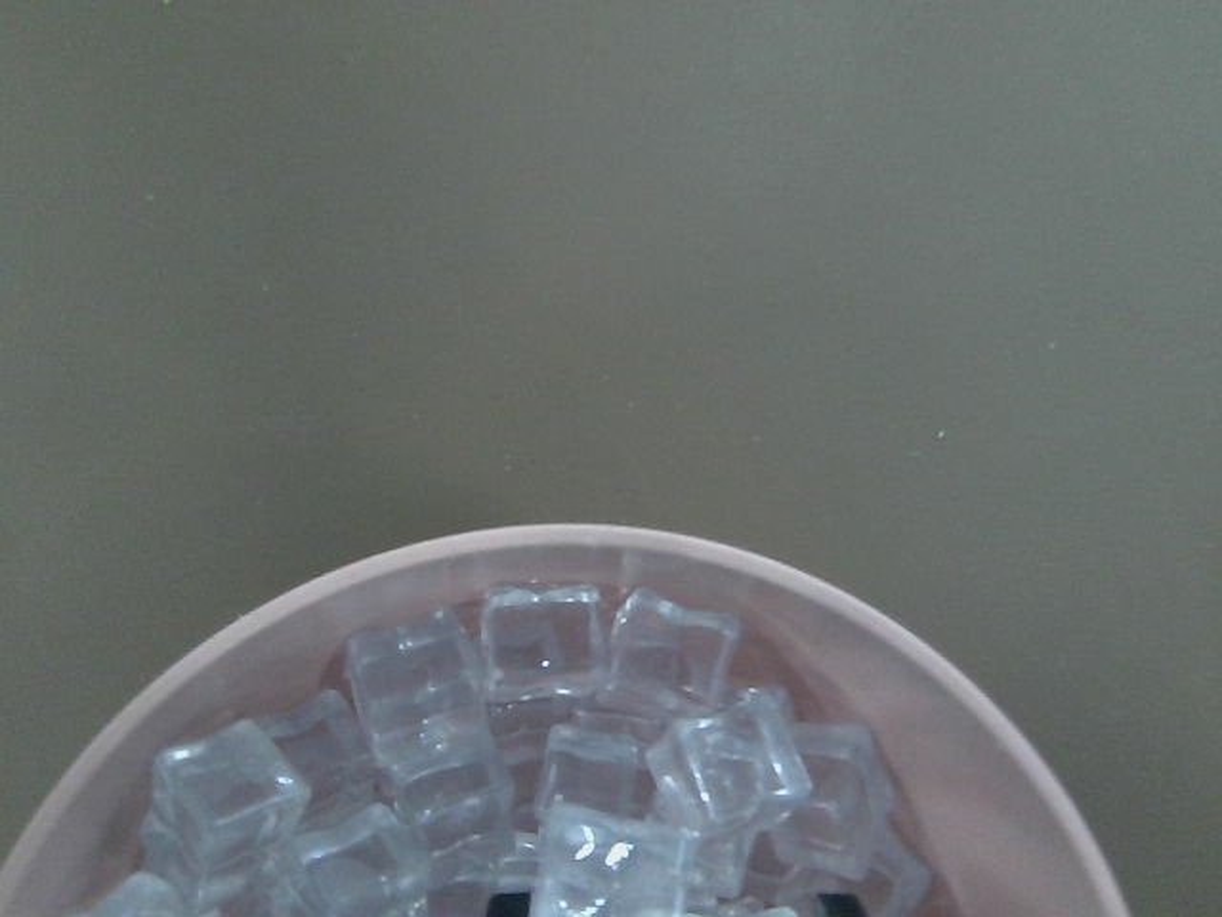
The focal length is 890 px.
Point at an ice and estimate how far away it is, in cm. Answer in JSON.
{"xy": [673, 650], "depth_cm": 18.7}
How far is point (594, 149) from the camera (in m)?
0.259
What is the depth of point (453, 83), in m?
0.260
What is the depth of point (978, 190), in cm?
26.1
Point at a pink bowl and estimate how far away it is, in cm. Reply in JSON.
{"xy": [986, 812], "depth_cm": 18.0}
